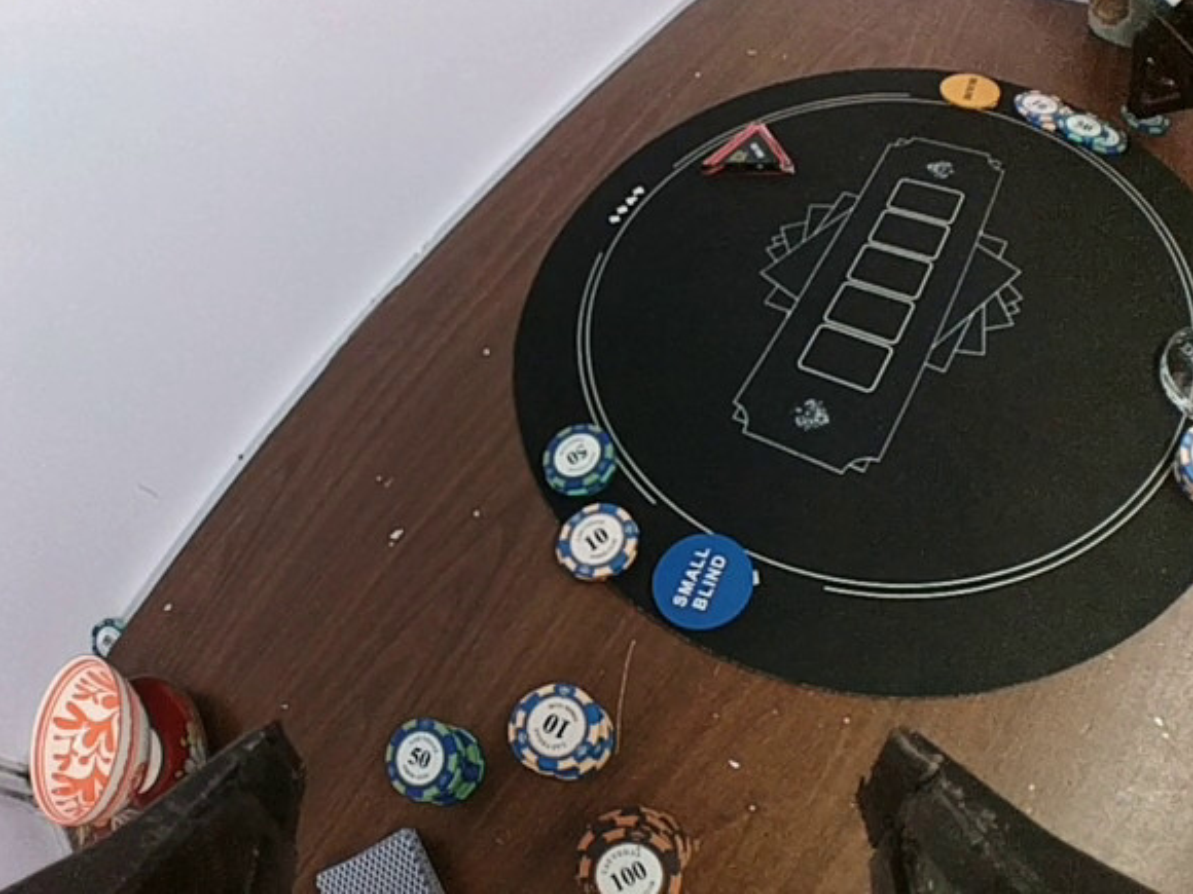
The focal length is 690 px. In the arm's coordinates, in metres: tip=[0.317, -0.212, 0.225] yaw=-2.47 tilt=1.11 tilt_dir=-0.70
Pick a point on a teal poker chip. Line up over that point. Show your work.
Teal poker chip: at (581, 453)
Where the gripper would land: (760, 832)
Gap right in the image ≈ -0.074 m
Gap up in the image ≈ 0.199 m
Image right, in the arm's axes = (cos(yaw), sin(yaw)) = (cos(-2.47), sin(-2.47)) = (-0.783, -0.622)
Image up, in the arm's axes = (-sin(yaw), cos(yaw)) = (0.622, -0.783)
Move = gap right × image right + gap up × image up = -0.074 × (-0.783, -0.622) + 0.199 × (0.622, -0.783) = (0.182, -0.110) m
Goal = tip + move = (0.317, -0.212) + (0.182, -0.110) = (0.499, -0.322) m
Length of the move = √(0.182² + (-0.110)²) = 0.213 m
Lined up before the move (within 0.02 m)? 0.213 ≥ 0.02, so no
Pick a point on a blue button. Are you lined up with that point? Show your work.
Blue button: at (704, 580)
Where the gripper would land: (760, 832)
Gap right in the image ≈ -0.015 m
Gap up in the image ≈ 0.119 m
Image right, in the arm's axes = (cos(yaw), sin(yaw)) = (cos(-2.47), sin(-2.47)) = (-0.783, -0.622)
Image up, in the arm's axes = (-sin(yaw), cos(yaw)) = (0.622, -0.783)
Move = gap right × image right + gap up × image up = -0.015 × (-0.783, -0.622) + 0.119 × (0.622, -0.783) = (0.086, -0.084) m
Goal = tip + move = (0.317, -0.212) + (0.086, -0.084) = (0.403, -0.296) m
Length of the move = √(0.086² + (-0.084)²) = 0.120 m
Lined up (within 0.02 m)? 0.120 ≥ 0.02, so no
